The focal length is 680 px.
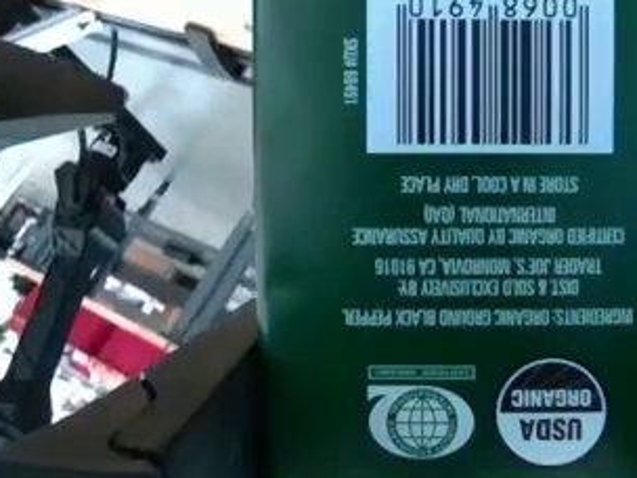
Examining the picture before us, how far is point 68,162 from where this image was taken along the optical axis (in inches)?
33.83

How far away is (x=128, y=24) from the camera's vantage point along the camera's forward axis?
63.0cm

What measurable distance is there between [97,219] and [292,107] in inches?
31.80

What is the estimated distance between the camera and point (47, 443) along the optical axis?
0.065 m

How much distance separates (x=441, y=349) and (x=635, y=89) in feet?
0.124

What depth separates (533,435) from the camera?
0.261 ft

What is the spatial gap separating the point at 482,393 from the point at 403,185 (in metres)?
0.026

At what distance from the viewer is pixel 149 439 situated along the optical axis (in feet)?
0.214

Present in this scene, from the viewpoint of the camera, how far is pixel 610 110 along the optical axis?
75 millimetres

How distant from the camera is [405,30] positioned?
0.077 meters

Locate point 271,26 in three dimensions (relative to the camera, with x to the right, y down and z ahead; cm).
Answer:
(-0.5, -2.5, 7.9)

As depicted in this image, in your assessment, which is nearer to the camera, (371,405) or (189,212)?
(371,405)

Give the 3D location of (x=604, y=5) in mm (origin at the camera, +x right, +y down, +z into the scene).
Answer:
(33, -27, 73)

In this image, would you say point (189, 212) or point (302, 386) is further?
point (189, 212)

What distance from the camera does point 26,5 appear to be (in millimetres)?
696

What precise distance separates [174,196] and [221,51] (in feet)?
12.661

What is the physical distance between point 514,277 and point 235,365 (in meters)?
0.034

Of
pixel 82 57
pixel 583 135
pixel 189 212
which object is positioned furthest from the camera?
pixel 189 212

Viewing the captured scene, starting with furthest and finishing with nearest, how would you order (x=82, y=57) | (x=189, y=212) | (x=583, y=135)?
(x=189, y=212), (x=82, y=57), (x=583, y=135)

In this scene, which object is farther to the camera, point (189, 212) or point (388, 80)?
point (189, 212)

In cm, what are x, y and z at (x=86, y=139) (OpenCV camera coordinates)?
(-28.1, -12.4, 87.6)

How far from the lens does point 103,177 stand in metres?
0.864
